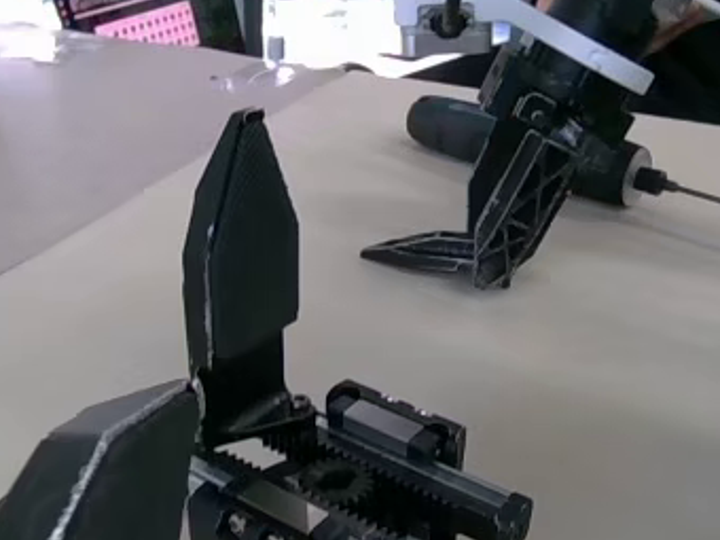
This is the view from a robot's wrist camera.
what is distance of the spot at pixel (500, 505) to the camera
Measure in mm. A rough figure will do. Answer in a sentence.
Along the camera's viewing axis, the spot at pixel (500, 505) is 178 mm out.

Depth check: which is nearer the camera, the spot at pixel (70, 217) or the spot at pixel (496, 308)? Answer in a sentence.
Between the spot at pixel (70, 217) and the spot at pixel (496, 308), the one more in the foreground is the spot at pixel (496, 308).

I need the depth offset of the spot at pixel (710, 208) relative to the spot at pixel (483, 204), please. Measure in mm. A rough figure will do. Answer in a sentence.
The depth of the spot at pixel (710, 208) exceeds that of the spot at pixel (483, 204) by 128 mm.

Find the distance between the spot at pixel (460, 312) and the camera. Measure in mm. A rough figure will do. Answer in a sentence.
Judging by eye, the spot at pixel (460, 312) is 369 mm from the camera.

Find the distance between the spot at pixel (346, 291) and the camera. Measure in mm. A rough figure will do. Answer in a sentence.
Looking through the camera, the spot at pixel (346, 291) is about 384 mm away.

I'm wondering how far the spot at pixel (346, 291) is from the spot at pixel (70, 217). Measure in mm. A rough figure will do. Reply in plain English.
Straight-line distance, the spot at pixel (70, 217) to the spot at pixel (346, 291): 165 mm.

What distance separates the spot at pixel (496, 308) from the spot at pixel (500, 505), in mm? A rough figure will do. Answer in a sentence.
From the spot at pixel (496, 308) to the spot at pixel (500, 505) it is 202 mm.

